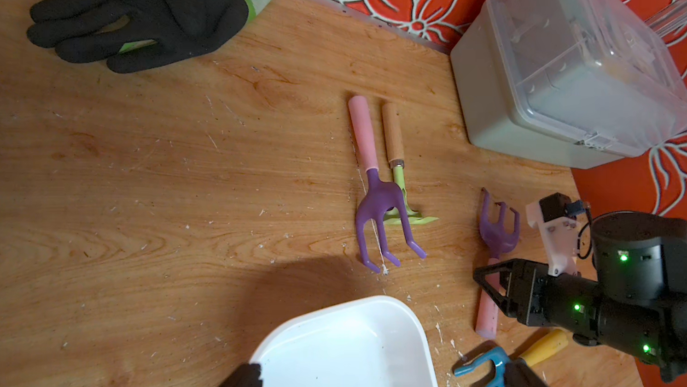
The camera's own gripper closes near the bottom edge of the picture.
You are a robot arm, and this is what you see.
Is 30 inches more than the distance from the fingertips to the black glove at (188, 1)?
yep
